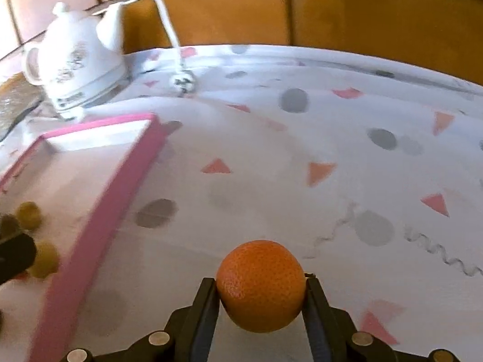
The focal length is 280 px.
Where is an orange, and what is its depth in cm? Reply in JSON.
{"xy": [259, 279], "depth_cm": 10.2}
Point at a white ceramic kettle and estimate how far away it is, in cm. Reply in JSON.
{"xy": [79, 66], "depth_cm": 31.6}
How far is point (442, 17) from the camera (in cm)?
26.6
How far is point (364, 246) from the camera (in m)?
0.172
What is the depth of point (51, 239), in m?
0.184
